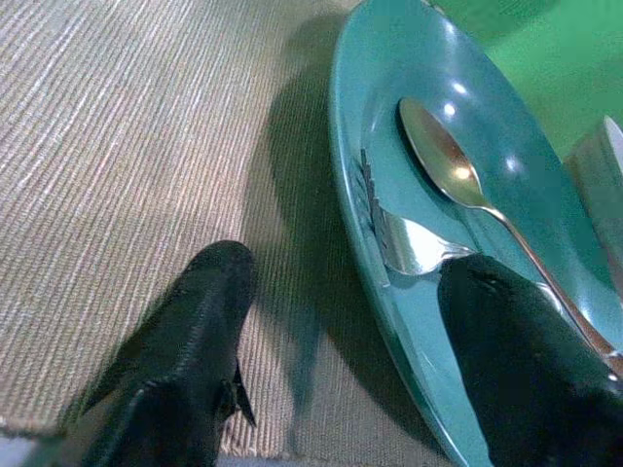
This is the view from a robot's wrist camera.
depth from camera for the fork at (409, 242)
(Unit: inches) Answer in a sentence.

Relative to the camera, the fork at (409, 242) sits at a depth of 5.0 inches.

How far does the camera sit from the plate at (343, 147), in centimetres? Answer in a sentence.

From the viewpoint of this photo, the plate at (343, 147) is 11.2 centimetres away.

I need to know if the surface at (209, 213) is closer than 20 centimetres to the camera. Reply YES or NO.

YES

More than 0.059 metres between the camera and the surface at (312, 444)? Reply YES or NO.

YES

